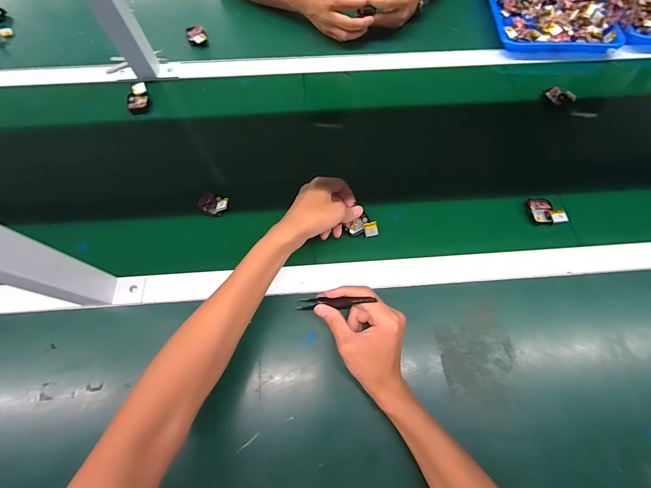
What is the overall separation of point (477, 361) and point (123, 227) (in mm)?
528

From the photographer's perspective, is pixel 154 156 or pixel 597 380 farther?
pixel 154 156

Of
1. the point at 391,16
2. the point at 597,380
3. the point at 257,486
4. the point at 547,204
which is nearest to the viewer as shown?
the point at 257,486

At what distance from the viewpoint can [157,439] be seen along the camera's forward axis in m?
0.272

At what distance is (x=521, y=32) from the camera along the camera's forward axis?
0.629 metres

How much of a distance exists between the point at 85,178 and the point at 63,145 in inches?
2.28

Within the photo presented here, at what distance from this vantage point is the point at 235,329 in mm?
332

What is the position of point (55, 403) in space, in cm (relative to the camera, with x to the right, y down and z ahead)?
(-33.6, 19.9, 39.7)

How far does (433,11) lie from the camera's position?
68.4cm

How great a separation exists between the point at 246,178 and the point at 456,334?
67.9 cm

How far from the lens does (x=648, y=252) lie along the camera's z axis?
0.525m

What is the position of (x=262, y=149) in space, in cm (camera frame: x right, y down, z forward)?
(-17.3, -26.2, 86.2)

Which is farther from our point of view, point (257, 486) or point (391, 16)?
point (391, 16)

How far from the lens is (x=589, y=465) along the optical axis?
37.2 centimetres

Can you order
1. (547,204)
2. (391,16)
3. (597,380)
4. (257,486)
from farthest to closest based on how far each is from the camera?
(391,16), (547,204), (597,380), (257,486)

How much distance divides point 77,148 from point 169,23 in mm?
304

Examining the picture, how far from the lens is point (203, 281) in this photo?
458mm

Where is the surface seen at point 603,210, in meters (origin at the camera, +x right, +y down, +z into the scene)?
(0.456, -0.055, 0.495)

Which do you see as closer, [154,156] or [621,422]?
[621,422]

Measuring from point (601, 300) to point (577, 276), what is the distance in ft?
0.152

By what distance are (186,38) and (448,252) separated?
66.1 centimetres

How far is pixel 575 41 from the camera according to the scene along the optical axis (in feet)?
2.023

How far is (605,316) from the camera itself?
16.91 inches
